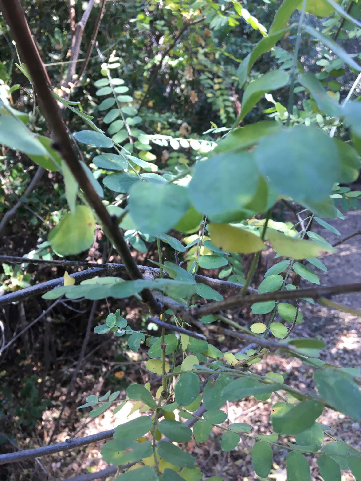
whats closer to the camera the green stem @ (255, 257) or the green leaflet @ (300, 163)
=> green leaflet
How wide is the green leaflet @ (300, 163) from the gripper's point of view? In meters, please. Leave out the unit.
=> 0.022
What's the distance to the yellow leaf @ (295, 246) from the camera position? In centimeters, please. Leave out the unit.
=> 16.0
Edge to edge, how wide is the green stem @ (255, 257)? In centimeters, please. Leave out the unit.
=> 0.2
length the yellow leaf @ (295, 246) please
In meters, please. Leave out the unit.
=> 0.028
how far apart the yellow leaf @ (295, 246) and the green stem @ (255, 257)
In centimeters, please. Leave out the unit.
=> 1.7
